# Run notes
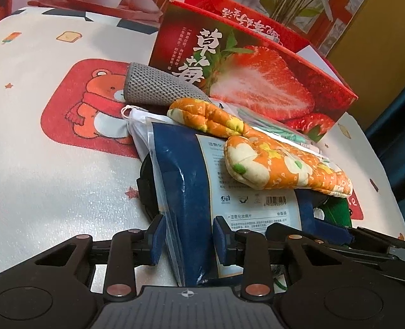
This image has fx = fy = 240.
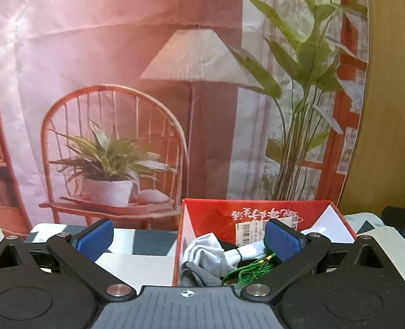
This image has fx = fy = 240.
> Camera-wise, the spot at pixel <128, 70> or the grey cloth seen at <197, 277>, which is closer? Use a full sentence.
Checking the spot at pixel <128, 70> against the grey cloth seen at <197, 277>, the one with less depth is the grey cloth seen at <197, 277>.
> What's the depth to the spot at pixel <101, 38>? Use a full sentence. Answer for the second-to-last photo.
The estimated depth of the spot at pixel <101, 38> from the camera is 34 cm.
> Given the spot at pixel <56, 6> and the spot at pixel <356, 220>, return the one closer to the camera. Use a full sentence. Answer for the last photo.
Of the spot at pixel <56, 6> and the spot at pixel <356, 220>, the one in front from the camera's view is the spot at pixel <56, 6>.
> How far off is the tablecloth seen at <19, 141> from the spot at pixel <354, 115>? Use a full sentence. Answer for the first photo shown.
The Euclidean distance from the spot at pixel <354, 115> to the tablecloth seen at <19, 141> measures 88 cm.
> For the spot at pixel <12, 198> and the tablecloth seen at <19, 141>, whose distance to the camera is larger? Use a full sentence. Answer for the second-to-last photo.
Of the pair the spot at pixel <12, 198> and the tablecloth seen at <19, 141>, the one farther out is the tablecloth seen at <19, 141>.
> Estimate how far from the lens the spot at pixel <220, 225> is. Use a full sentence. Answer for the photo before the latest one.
The distance from the camera to the spot at pixel <220, 225> is 12 cm.
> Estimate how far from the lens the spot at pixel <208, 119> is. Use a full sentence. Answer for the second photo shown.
Relative to the camera, the spot at pixel <208, 119> sits at a depth of 53 cm.
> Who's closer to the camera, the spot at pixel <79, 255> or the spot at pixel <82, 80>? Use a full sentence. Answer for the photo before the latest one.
Between the spot at pixel <79, 255> and the spot at pixel <82, 80>, the one more in the foreground is the spot at pixel <79, 255>.
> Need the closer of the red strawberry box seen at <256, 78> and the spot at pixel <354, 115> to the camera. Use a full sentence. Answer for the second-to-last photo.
Measured from the camera, the closer of the red strawberry box seen at <256, 78> and the spot at pixel <354, 115> is the red strawberry box seen at <256, 78>.
